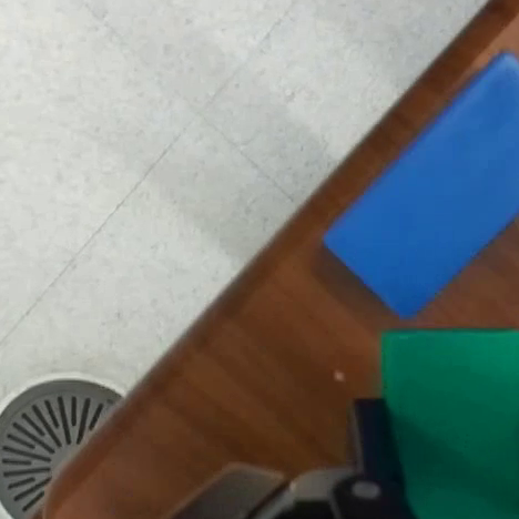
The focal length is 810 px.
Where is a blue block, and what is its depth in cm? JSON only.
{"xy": [502, 140], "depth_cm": 18.1}
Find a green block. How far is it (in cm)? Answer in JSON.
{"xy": [454, 370], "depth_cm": 15.6}
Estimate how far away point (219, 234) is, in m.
0.976
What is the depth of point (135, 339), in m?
1.003
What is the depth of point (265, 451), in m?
0.229
